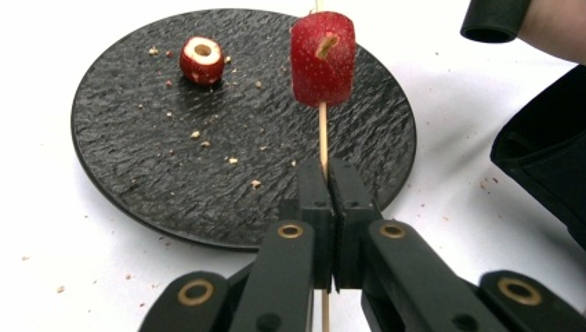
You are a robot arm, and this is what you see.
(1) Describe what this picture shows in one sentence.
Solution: A black gripper holds a thin wooden stick with a red piece on it over a round black plate, which has crumbs and a smaller red piece with a hole in it, all on a white surface.
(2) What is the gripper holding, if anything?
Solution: It is holding a thin wooden skewer with a red piece, possibly apple, stuck on it.
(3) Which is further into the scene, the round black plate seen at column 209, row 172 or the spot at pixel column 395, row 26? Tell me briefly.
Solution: The spot at pixel column 395, row 26.
